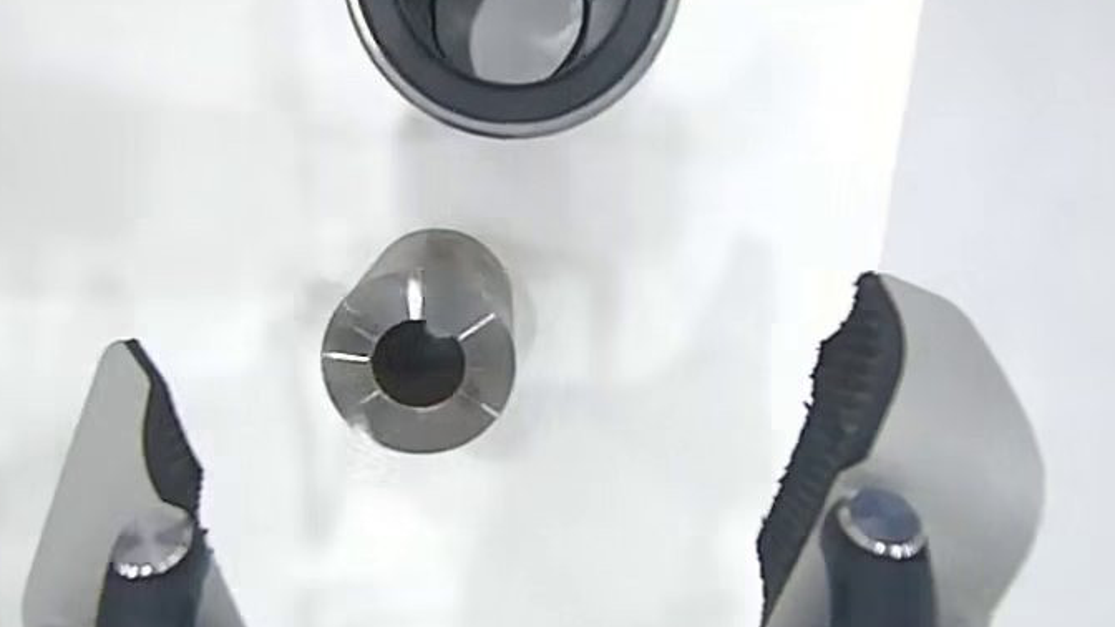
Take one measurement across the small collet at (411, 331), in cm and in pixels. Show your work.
True size ≈ 3.7 cm
Edges: (355, 284), (503, 407)
Apparent size = √((503 − 355)² + (407 − 284)²) = 192 px
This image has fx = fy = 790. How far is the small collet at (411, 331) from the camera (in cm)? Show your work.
Distance = focal length × true size ÷ apparent size = 790 × 3.7 ÷ 192 = 15.2 cm
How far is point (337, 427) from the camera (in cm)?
20.8
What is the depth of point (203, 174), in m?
0.19
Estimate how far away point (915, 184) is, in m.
0.80
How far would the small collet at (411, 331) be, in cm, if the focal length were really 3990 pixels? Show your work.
Distance = focal length × true size ÷ apparent size = 3990 × 3.7 ÷ 192 = 76.9 cm
